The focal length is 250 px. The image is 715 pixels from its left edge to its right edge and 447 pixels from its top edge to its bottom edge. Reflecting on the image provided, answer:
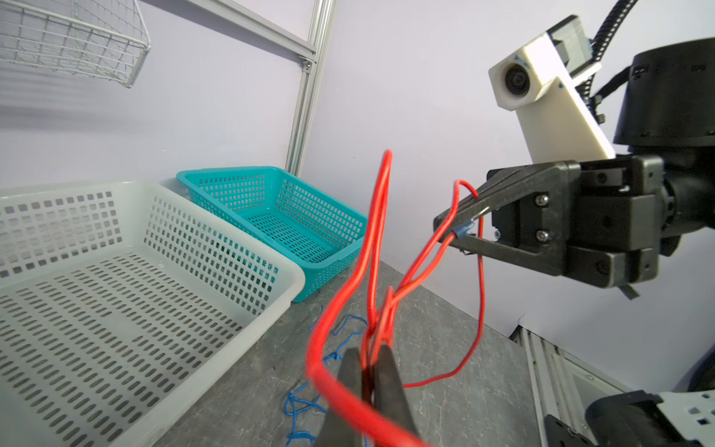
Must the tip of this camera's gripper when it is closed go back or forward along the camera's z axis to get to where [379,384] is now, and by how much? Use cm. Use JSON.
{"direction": "back", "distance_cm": 2.0}

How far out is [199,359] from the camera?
0.303 m

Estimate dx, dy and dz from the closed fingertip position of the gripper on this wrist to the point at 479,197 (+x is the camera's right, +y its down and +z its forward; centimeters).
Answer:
(7.7, -6.4, 6.8)

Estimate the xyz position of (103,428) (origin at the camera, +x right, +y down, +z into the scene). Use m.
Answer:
(-0.235, 0.177, 0.229)

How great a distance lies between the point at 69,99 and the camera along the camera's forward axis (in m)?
0.348

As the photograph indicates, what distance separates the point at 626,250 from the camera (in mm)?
133

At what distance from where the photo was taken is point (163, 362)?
0.289 m

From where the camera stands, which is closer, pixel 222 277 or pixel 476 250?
pixel 476 250

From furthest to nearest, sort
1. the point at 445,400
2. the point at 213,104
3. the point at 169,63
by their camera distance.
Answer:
the point at 213,104
the point at 169,63
the point at 445,400

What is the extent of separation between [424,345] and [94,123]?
0.624 m

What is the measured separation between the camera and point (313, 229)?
635mm

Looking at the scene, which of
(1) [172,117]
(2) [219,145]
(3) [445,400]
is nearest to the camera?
(3) [445,400]

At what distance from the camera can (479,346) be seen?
1.617 ft

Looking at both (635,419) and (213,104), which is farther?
(213,104)

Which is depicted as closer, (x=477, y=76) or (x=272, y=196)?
(x=477, y=76)

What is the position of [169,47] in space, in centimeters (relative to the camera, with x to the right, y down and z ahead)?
(-31.9, -26.6, 41.6)

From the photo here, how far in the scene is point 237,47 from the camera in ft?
1.664

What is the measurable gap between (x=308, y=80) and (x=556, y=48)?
639mm

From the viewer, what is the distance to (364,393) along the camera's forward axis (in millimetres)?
78

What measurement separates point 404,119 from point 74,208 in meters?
0.608

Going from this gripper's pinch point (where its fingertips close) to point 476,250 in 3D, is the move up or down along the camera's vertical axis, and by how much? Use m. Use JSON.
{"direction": "up", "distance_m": 0.033}

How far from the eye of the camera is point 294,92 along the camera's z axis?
0.683 metres

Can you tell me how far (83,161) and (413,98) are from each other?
2.024 ft

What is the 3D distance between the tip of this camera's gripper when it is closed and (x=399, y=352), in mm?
362

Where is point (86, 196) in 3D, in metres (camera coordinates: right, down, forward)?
(-0.390, -0.031, 0.355)

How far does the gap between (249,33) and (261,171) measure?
10.66 inches

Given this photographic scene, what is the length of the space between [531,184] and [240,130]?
0.614 meters
